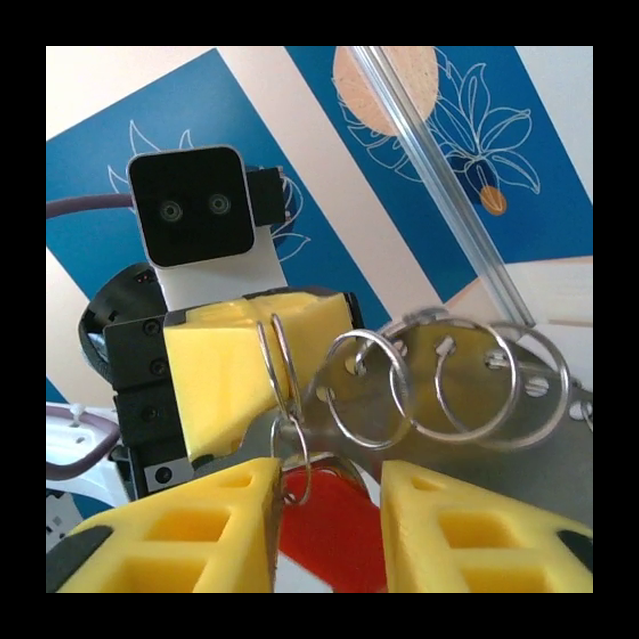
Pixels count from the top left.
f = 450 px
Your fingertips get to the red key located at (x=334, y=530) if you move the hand 0.0 inches right, 0.3 inches down and 0.3 inches back.
